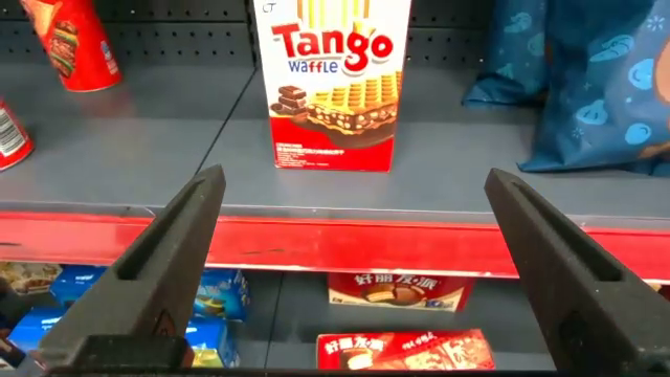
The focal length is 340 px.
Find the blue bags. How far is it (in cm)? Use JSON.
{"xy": [587, 84], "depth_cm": 27.1}
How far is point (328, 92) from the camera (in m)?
0.268
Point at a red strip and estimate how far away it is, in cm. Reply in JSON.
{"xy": [347, 246], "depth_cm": 26.4}
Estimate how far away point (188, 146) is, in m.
0.334
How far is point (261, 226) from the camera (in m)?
0.262
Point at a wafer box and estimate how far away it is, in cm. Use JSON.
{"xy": [335, 84], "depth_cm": 26.4}
